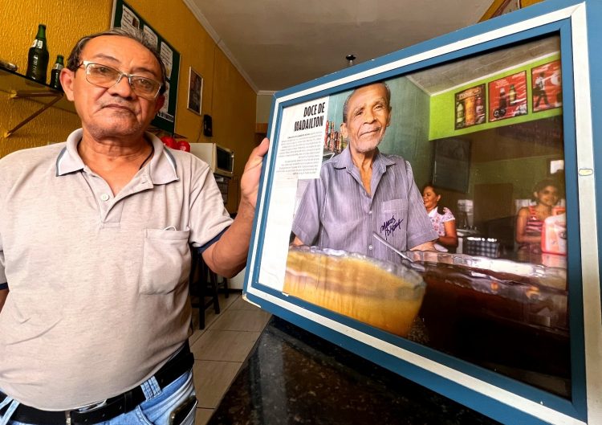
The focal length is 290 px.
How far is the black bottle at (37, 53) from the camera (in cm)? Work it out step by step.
Endpoints: (41, 23), (35, 81)
True span ~ 25.2 cm
Span in the image = sqrt((41 - 35)**2 + (81 - 23)**2) = 58 px
Distance = focal length * true span / span in the image = 290 * 25.2 / 58 = 126.0 cm
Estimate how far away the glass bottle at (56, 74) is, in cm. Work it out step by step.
Endpoints: (59, 54), (55, 89)
True span ~ 16.0 cm
Span in the image = sqrt((59 - 55)**2 + (89 - 54)**2) = 35 px
Distance = focal length * true span / span in the image = 290 * 16.0 / 35 = 132.6 cm
